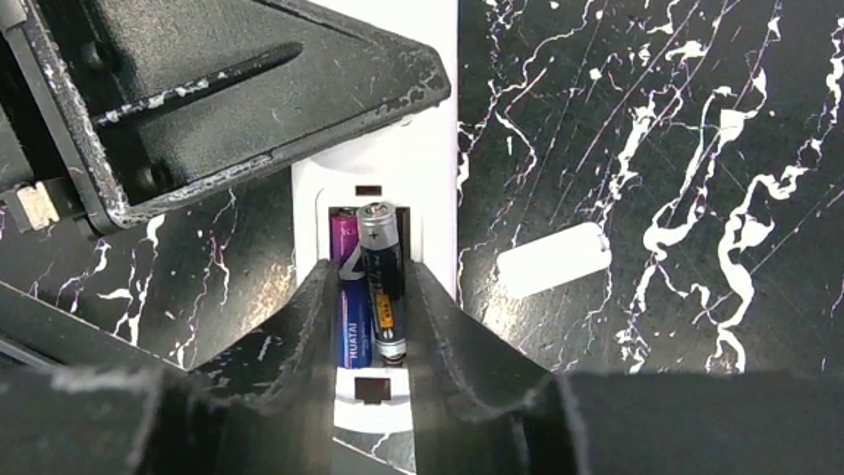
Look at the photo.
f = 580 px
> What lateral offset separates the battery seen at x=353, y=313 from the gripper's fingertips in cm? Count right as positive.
-0.5
